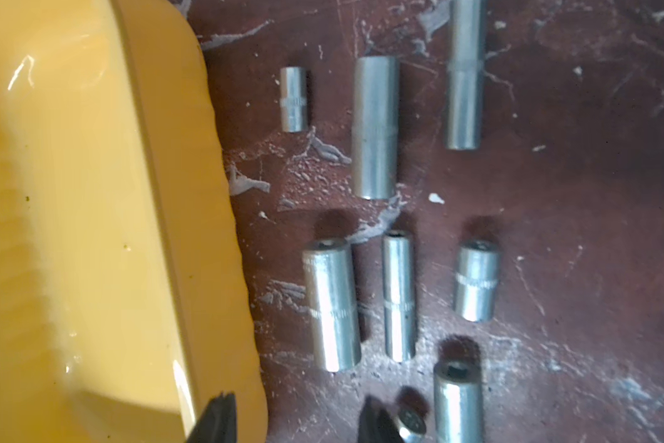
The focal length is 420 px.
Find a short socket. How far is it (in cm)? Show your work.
Pixel: (328, 253)
Edges: (310, 307), (356, 302)
Span in the image = sqrt((356 - 310)**2 + (307 - 302)**2) = 46 px
Real span ~ 1.8 cm
Depth = focal length * real span / span in the image = 420 * 1.8 / 46 = 16.4 cm
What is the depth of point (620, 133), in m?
0.136
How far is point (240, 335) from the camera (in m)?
0.185
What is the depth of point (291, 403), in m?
0.202
